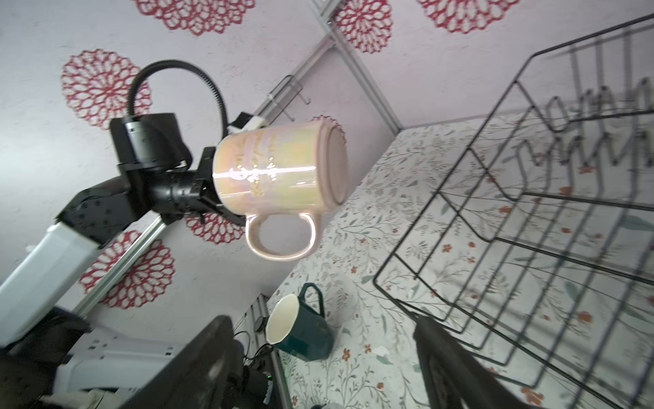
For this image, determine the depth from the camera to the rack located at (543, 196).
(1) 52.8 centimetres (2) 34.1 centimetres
2
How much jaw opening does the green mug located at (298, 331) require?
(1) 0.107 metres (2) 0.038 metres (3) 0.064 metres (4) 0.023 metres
1
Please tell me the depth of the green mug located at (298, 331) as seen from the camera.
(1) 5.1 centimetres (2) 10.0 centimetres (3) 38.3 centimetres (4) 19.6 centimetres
3
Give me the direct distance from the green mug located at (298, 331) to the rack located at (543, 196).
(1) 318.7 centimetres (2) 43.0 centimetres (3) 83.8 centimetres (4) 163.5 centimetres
2
